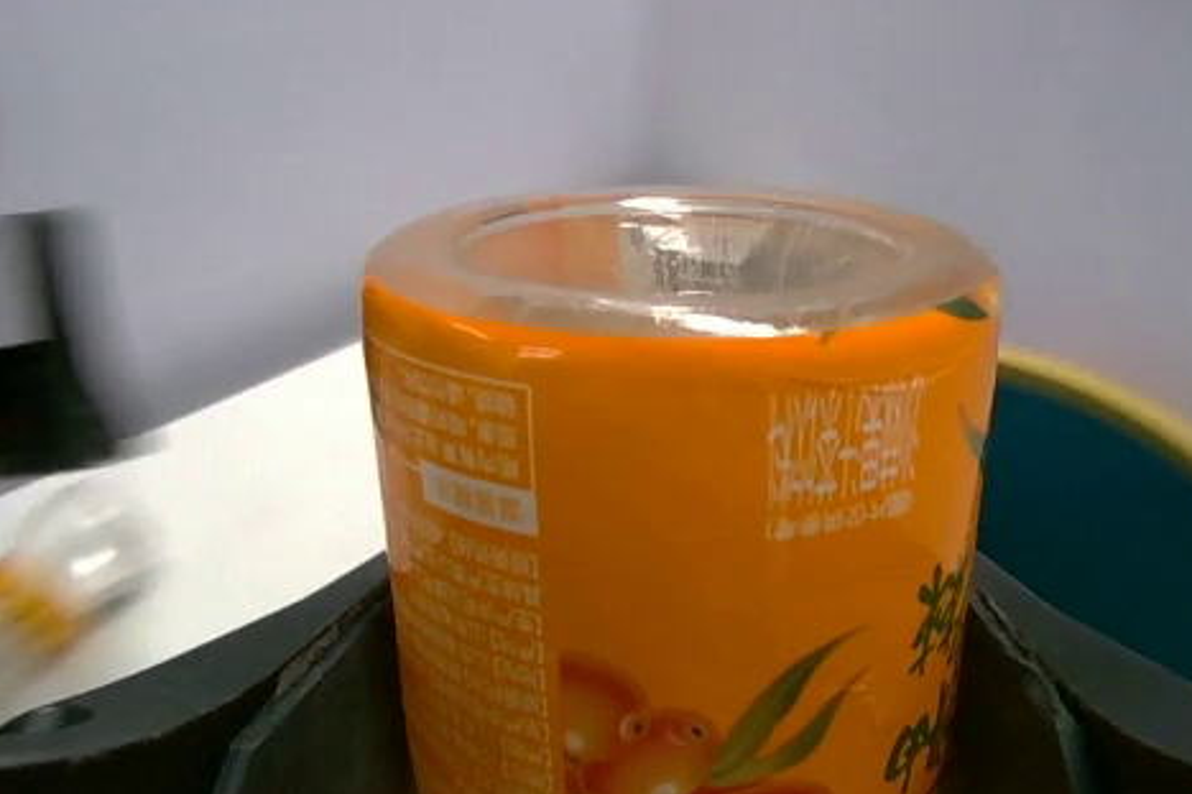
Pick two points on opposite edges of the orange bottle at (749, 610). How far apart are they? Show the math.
Physical size ~ 5.6 cm
Edges: (396, 610), (961, 610)
Size in pixels = 961 - 396 = 565 px
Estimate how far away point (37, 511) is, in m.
0.638
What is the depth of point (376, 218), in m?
0.782
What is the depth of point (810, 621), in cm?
8.8
